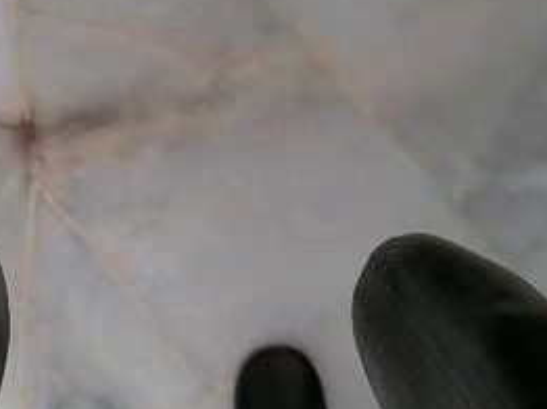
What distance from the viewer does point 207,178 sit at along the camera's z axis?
69.2 cm

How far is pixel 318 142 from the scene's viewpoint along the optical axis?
697mm

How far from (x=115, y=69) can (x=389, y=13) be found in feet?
0.739

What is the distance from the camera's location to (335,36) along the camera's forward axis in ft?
2.308

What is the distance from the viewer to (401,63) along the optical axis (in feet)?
2.309

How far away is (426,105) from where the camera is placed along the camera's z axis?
70.2cm

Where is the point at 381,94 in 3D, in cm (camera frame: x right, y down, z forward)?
(8.2, -8.7, 70.2)

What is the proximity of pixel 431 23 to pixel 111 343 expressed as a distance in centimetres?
36.2

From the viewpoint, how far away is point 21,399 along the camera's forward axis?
0.673 m

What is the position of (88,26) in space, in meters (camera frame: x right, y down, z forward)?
(-0.155, -0.150, 0.699)

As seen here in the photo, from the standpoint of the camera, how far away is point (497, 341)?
0.076 meters

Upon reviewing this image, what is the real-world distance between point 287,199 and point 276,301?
0.082 metres

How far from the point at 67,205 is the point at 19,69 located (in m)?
0.124

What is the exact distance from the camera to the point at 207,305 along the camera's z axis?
2.246 ft

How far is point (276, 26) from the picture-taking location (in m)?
0.703

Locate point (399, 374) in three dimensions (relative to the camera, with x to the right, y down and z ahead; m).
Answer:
(0.013, 0.018, 0.092)
